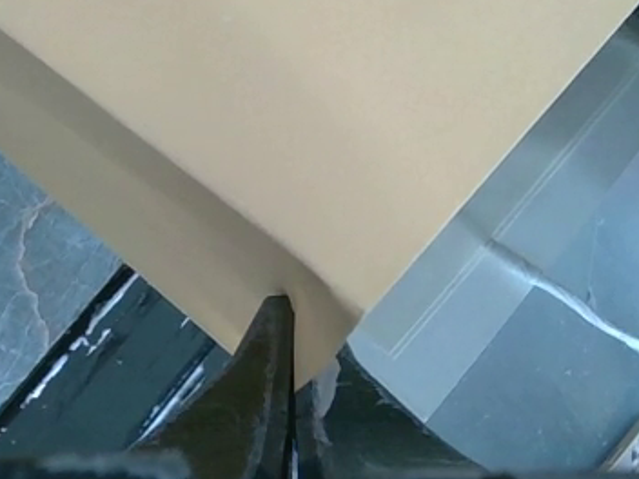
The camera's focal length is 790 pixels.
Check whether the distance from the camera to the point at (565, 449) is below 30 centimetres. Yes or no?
no
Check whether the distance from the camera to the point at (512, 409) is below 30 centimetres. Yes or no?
no
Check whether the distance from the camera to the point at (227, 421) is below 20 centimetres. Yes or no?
yes
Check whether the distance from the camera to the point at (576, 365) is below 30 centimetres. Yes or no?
no
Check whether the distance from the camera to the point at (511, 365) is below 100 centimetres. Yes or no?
yes
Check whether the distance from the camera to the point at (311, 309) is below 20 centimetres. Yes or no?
yes
